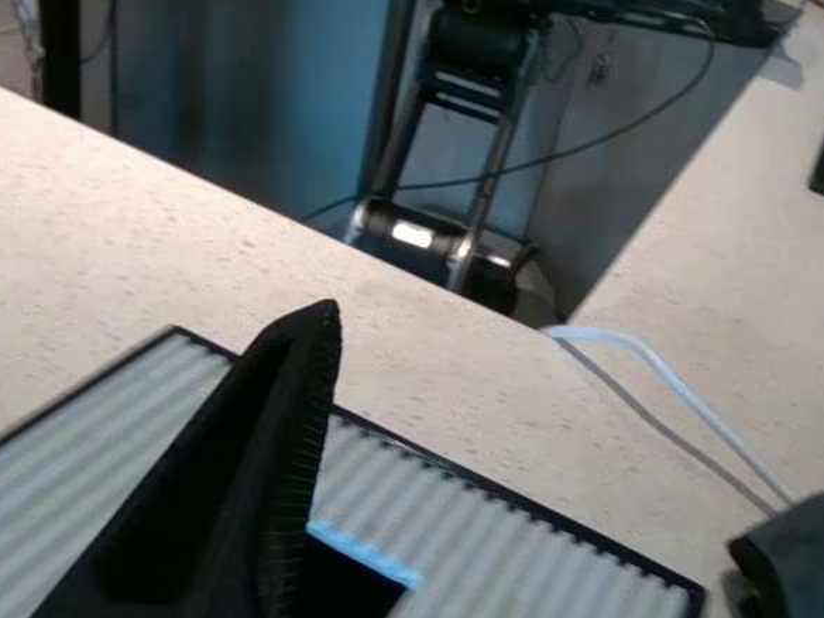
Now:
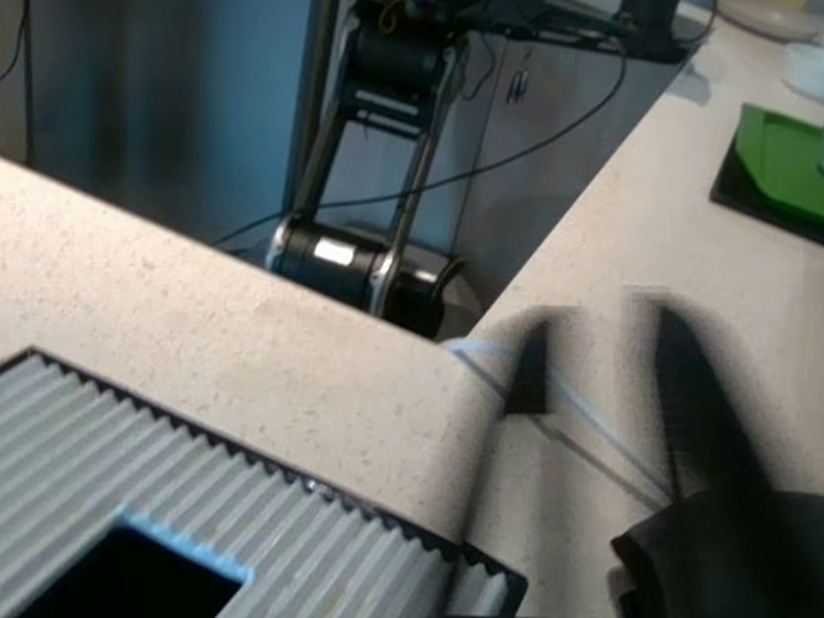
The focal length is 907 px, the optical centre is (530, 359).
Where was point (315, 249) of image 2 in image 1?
[393, 231]
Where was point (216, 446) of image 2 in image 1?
[371, 437]
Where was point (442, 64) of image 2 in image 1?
[525, 46]
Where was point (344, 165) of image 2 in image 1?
[423, 148]
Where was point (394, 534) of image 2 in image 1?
[563, 538]
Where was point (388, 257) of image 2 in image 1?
[466, 241]
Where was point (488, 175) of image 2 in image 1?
[565, 161]
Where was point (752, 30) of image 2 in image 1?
out of view
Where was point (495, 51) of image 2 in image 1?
[580, 33]
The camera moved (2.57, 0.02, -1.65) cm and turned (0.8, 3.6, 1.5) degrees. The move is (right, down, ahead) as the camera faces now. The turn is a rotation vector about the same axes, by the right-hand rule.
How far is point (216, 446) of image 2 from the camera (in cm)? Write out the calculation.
Match in image 1: (371, 437)
Lens distortion: small
Corrected for the turn = (371, 437) rotated by (-0.8, -3.6, -1.5) degrees = (314, 456)
Parallax in x = 314 - 216 = 98 px
Pixels from centre = 314 - 530 = -216 px
Depth = (focal length * move right - pixels from centre * move ahead) / parallax = (907 * 2.57 - (-216) * (-1.65)) / 98 = (2330.99 - 356.4) / 98 = 1974.59 / 98 = 20.1 cm
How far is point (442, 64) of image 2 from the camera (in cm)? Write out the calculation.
Match in image 1: (525, 46)
Lens distortion: small
Corrected for the turn = (525, 46) rotated by (-0.8, -3.6, -1.5) degrees = (460, 60)
Parallax in x = 460 - 442 = 18 px
Pixels from centre = 460 - 530 = -70 px
Depth = (focal length * move right - pixels from centre * move ahead) / parallax = (907 * 2.57 - (-70) * (-1.65)) / 18 = (2330.99 - 115.5) / 18 = 2215.49 / 18 = 123.1 cm
